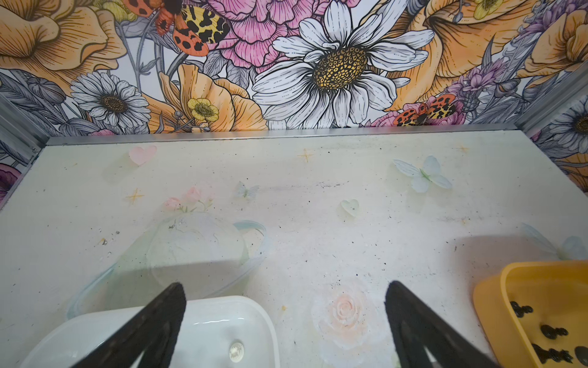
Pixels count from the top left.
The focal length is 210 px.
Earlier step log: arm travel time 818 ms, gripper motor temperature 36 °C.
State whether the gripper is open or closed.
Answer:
It is open.
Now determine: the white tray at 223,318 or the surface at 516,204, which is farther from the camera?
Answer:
The surface at 516,204.
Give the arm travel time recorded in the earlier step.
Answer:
818 ms
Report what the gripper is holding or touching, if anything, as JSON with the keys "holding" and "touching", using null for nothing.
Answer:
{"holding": null, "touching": null}
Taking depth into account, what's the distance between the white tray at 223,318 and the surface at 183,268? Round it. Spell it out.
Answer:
Nine centimetres.
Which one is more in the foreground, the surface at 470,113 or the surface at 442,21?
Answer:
The surface at 442,21.
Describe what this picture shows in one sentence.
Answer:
Two dark gripper fingers reach over a pale tabletop decorated with flowers, hearts and butterflies, with a white container holding a small whitish item at the lower left, a yellow-orange container holding dark pieces at the right, and a colourful floral backdrop behind.
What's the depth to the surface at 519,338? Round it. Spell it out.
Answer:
Twenty-four centimetres.
